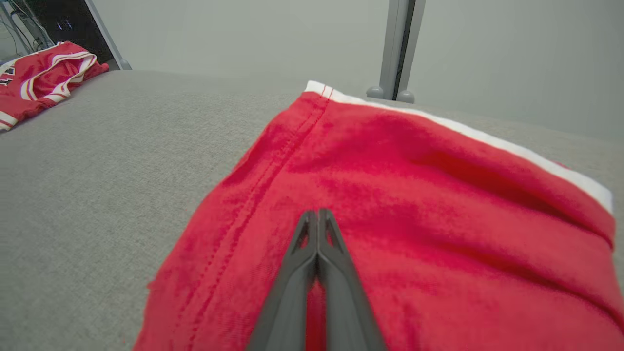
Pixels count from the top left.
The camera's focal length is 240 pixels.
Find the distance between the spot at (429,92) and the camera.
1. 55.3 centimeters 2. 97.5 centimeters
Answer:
1. 55.3 centimeters
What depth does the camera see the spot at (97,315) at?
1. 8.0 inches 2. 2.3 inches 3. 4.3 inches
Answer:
3. 4.3 inches
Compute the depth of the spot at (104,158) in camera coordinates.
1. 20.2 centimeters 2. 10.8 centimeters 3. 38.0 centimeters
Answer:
1. 20.2 centimeters
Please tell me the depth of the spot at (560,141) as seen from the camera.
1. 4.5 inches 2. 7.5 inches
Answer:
2. 7.5 inches
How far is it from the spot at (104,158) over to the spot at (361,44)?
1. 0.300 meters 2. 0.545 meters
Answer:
2. 0.545 meters
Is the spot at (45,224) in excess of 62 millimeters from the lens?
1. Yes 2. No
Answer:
1. Yes
